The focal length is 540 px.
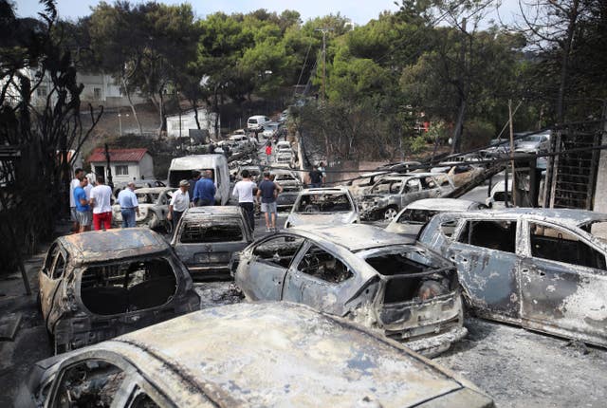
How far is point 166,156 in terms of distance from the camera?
145ft

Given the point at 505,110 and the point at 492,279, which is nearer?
the point at 492,279

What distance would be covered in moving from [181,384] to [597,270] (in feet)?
16.6

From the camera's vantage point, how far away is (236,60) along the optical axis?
59125 mm

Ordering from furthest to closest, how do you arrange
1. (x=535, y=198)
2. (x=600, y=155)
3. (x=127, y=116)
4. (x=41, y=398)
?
1. (x=127, y=116)
2. (x=535, y=198)
3. (x=600, y=155)
4. (x=41, y=398)

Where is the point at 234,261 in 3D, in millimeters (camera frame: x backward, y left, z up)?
(-7816, 1000, -834)

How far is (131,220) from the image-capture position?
12930mm

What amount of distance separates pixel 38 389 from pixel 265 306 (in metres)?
1.68

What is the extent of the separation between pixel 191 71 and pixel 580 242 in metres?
51.5

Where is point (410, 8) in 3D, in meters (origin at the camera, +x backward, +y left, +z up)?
(-38.03, -7.55, 13.85)

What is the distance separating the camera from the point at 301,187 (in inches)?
862

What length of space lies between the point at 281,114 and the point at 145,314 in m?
61.5

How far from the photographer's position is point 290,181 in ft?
73.3

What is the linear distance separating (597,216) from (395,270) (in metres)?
2.54

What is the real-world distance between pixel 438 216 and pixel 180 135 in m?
48.2

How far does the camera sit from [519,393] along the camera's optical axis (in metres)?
5.12

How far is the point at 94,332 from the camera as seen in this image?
576 cm

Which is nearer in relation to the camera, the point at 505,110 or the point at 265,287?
the point at 265,287

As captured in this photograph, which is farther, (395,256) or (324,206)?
(324,206)

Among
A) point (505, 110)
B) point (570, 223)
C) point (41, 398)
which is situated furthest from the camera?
point (505, 110)

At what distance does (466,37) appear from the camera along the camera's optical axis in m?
34.0

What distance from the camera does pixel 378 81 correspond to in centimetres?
4431

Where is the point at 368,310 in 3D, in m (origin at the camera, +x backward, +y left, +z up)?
(-5.42, -0.66, -1.08)
